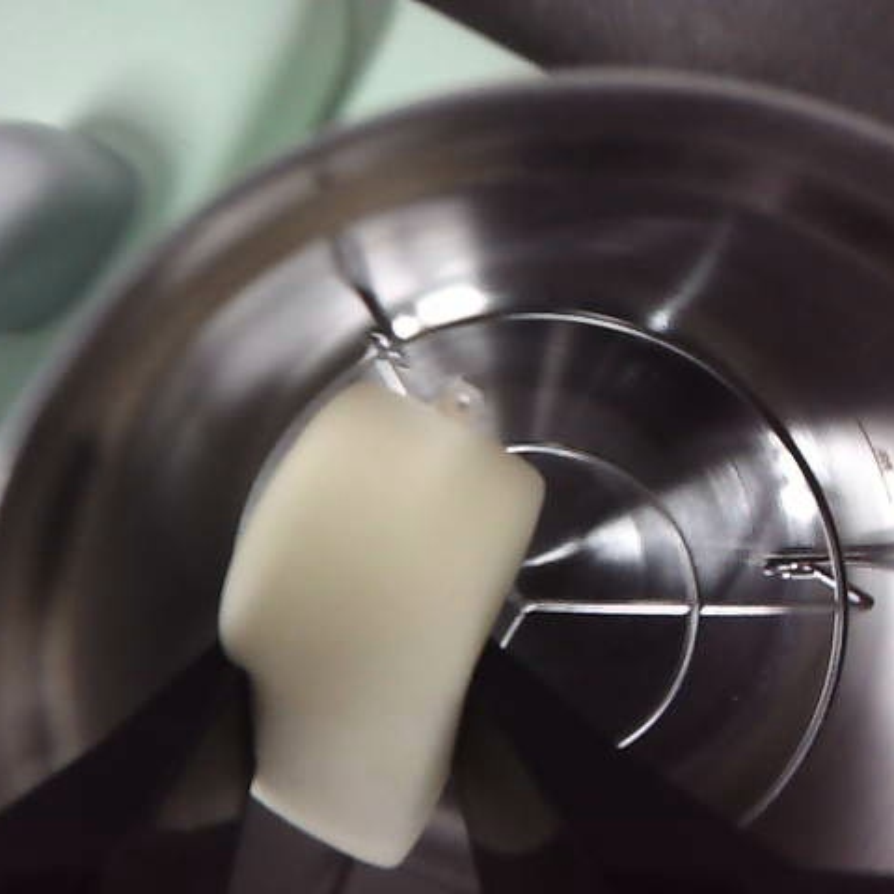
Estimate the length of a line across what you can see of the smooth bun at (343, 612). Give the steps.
True span ~ 3.0 cm
Edge pixels: (227, 571), (475, 659)
Span in pixels = sqrt((475 - 227)**2 + (659 - 571)**2) = 263 px
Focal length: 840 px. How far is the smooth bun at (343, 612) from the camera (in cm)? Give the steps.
Depth = focal length * true span / span in pixels = 840 * 3.0 / 263 = 9.6 cm
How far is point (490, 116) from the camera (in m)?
0.129
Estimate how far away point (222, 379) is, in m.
0.160
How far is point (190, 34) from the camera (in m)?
0.154
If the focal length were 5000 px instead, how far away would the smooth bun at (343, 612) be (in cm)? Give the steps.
Depth = focal length * true span / span in pixels = 5000 * 3.0 / 263 = 57.0 cm
